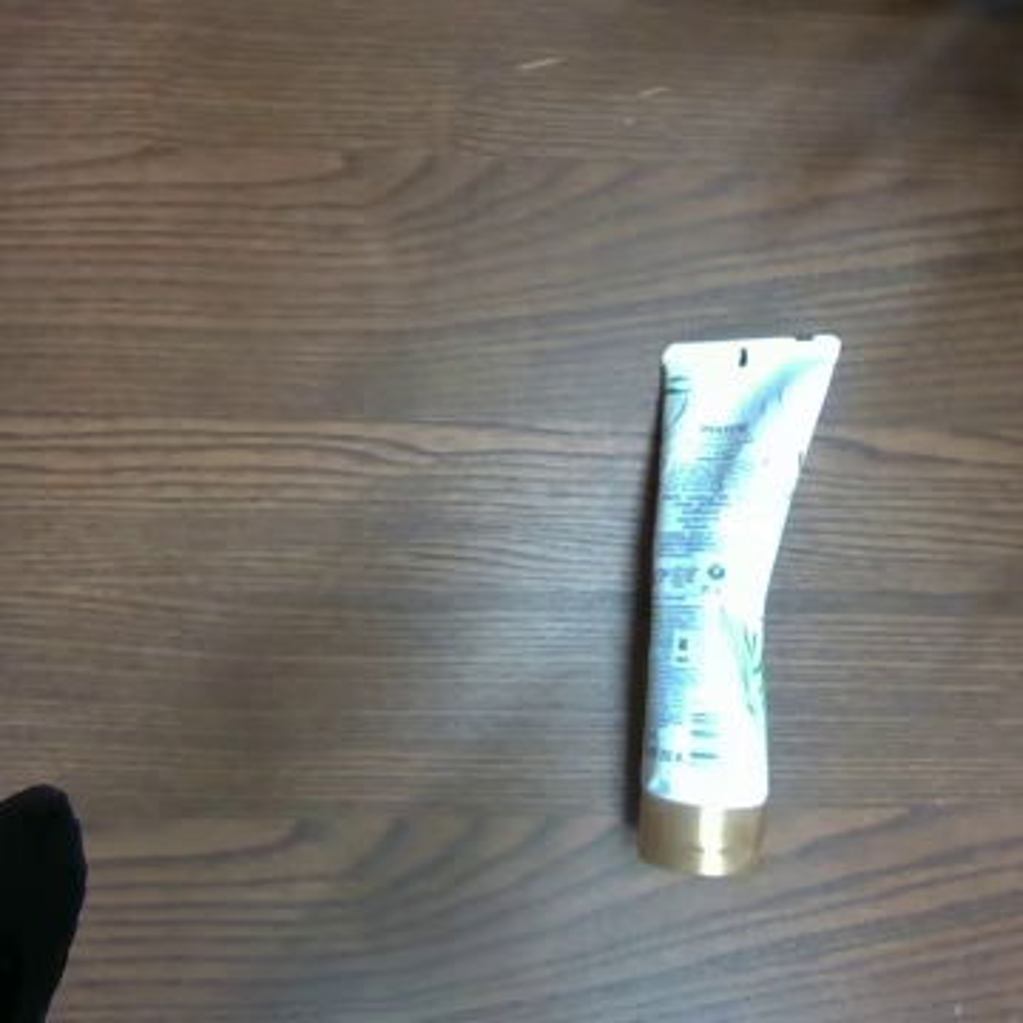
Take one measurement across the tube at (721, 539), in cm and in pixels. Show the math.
Physical size ≈ 20.9 cm
Edges: (669, 867), (753, 342)
Size in the image = √((753 - 669)² + (867 - 342)²) = 532 px
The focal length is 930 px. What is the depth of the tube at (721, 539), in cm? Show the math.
Depth = focal length × physical size / size in the image = 930 × 20.9 / 532 = 36.5 cm
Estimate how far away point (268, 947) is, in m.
0.364
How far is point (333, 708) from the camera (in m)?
0.377
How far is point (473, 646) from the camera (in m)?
0.385
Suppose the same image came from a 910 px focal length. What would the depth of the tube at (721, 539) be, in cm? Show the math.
Depth = focal length × physical size / size in the image = 910 × 20.9 / 532 = 35.8 cm
